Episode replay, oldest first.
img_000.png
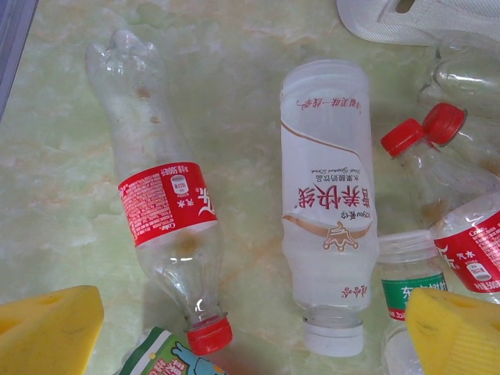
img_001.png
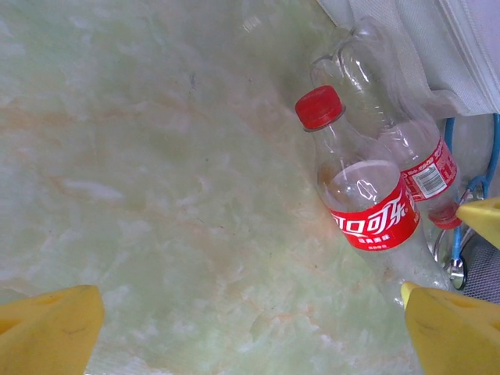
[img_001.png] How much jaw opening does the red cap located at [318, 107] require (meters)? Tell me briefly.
Maybe 0.030m.

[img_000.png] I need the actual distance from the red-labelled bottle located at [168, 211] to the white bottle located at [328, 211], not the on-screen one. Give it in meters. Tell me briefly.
Around 0.103m.

